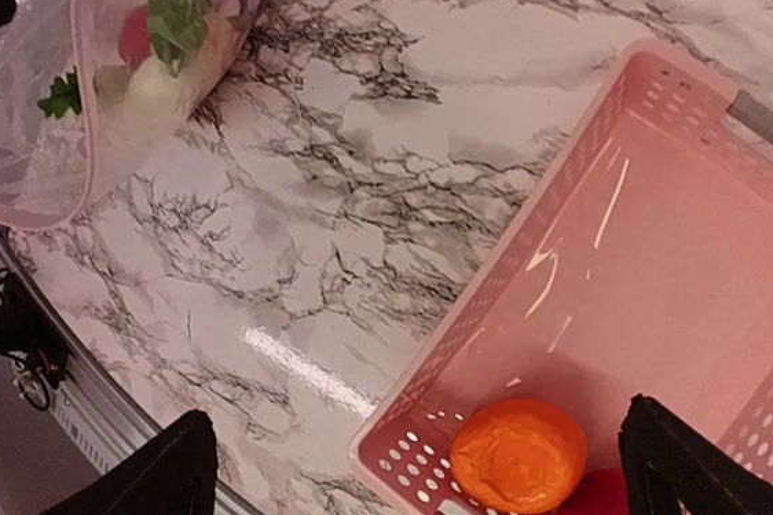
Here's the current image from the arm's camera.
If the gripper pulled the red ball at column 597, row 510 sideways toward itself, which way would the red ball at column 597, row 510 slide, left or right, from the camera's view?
left
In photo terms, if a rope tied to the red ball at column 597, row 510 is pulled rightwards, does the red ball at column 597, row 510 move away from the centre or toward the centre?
away from the centre
